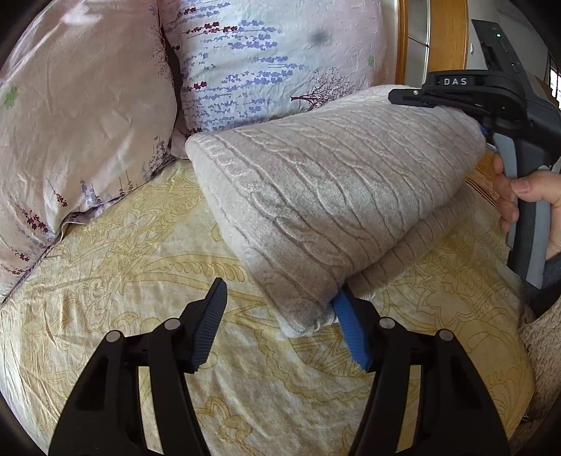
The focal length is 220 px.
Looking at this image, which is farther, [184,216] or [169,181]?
[169,181]

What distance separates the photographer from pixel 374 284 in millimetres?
115

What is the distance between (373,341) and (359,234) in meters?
0.06

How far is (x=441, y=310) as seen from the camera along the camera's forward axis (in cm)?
11.4

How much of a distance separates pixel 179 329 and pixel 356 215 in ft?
0.32

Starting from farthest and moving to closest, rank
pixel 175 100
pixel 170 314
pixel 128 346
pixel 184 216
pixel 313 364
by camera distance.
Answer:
1. pixel 175 100
2. pixel 184 216
3. pixel 170 314
4. pixel 313 364
5. pixel 128 346

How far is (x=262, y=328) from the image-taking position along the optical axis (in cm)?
11.8

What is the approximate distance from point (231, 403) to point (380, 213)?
0.13 meters

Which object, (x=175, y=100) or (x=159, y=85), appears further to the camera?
(x=175, y=100)

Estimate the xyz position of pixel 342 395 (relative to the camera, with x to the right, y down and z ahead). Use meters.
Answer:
(0.034, 0.090, 0.087)

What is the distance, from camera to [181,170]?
0.25 meters

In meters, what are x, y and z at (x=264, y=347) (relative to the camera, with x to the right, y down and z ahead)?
(-0.008, 0.068, 0.110)

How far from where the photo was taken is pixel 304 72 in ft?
0.83

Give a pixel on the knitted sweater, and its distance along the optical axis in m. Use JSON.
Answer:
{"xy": [325, 196], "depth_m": 0.107}

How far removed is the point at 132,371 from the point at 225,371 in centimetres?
6.0

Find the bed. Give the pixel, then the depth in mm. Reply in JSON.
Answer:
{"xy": [140, 281], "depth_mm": 143}

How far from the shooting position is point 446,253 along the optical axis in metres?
0.15

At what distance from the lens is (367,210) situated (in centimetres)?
10.8

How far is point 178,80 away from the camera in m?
0.23
